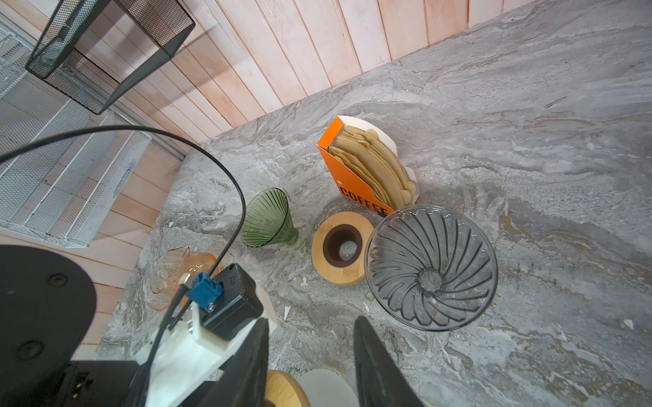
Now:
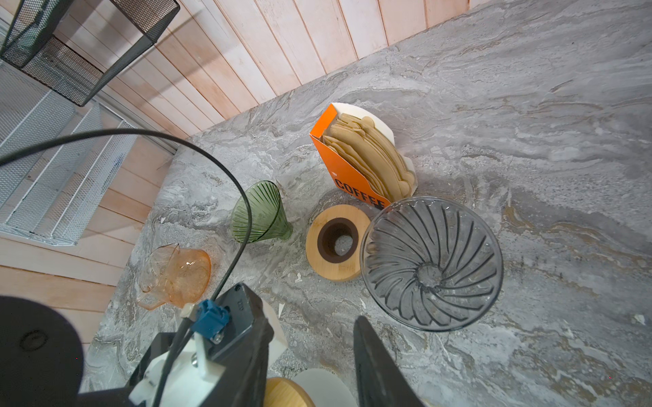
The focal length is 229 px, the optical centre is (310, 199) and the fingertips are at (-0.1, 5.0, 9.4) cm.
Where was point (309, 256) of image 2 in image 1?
[314, 261]
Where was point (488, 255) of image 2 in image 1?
[485, 260]
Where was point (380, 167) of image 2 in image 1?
[383, 176]
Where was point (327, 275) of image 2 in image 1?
[332, 279]
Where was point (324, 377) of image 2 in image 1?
[328, 378]
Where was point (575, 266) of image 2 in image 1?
[568, 273]
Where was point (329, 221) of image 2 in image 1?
[334, 228]
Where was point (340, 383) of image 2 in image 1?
[344, 383]
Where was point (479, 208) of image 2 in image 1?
[478, 217]
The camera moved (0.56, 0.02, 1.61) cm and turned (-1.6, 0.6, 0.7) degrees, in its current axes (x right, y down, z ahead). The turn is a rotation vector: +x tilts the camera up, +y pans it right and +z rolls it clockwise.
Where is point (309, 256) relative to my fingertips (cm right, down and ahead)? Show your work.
Same point in image 1: (314, 261)
Lens distortion: small
With the camera's turn undone = (314, 261) rotated by (1.6, -0.6, -0.7) degrees = (312, 254)
Disparity in x = 312 - 309 = 3 px, too small to triangulate
Depth ≈ 31.9 cm
Right of the camera ≈ -0.2 cm
Down from the camera ≈ 7.5 cm
Offset = (right, down, depth) - fingertips = (-0.2, 7.5, 31.9) - (-0.1, 5.0, 9.4) = (-0.1, 2.5, 22.5) cm
Between the fingers? no
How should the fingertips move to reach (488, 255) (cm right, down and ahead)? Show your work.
Same point in image 1: (485, 260)
Lens distortion: small
With the camera's turn undone = (485, 260) rotated by (1.6, -0.6, -0.7) degrees = (481, 251)
Disparity in x = 481 - 488 = -7 px, too small to triangulate
Depth ≈ 19.8 cm
Right of the camera ≈ 15.5 cm
Down from the camera ≈ 4.6 cm
Offset = (right, down, depth) - fingertips = (15.5, 4.6, 19.8) - (-0.1, 5.0, 9.4) = (15.6, -0.4, 10.4) cm
Between the fingers? no
